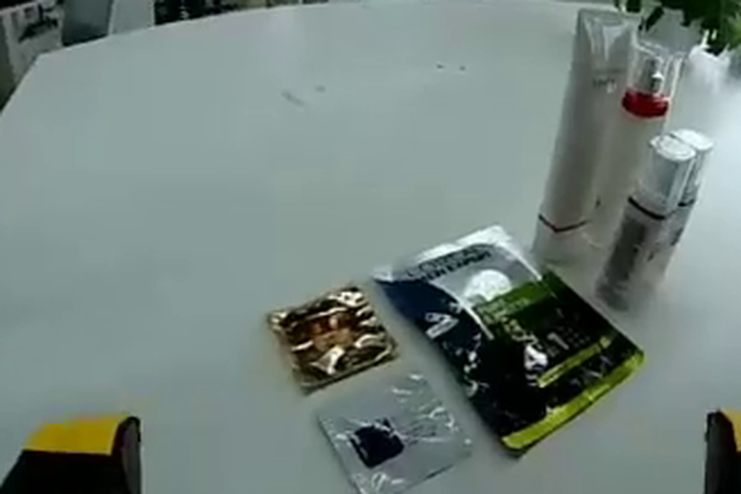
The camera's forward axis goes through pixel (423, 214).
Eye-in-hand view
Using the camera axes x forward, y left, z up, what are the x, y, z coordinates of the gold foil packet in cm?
28.4, 5.2, -8.1
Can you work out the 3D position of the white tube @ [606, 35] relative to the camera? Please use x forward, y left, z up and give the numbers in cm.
26.4, -11.4, 10.4
